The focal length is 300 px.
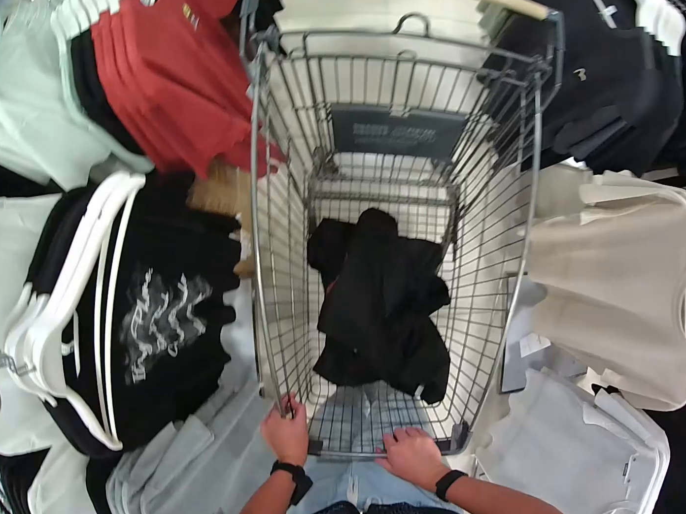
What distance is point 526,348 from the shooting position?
901mm

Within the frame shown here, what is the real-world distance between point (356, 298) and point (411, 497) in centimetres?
45.6

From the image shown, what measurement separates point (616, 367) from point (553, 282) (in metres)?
0.337

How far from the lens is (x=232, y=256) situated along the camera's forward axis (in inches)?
37.53

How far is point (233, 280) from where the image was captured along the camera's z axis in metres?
0.961

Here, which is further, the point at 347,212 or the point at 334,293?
the point at 347,212

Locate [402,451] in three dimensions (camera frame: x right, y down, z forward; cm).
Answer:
(10.5, 36.7, 47.7)

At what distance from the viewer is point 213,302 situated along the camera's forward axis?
853 mm

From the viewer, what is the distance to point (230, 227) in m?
0.929

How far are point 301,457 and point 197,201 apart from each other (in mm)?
681

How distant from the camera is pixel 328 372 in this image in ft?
2.437

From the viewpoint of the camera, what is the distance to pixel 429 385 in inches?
27.15

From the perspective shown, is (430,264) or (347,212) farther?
(347,212)

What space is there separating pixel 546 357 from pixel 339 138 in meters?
1.454

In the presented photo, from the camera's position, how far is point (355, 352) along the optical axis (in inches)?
28.04

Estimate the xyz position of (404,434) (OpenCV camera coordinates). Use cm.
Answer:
(11.2, 34.7, 50.9)

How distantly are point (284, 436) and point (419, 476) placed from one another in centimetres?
26.3

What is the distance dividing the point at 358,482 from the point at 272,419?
0.208m

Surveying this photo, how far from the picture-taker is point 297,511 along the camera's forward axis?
447 millimetres

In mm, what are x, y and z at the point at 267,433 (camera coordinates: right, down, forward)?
(-145, 317, 471)
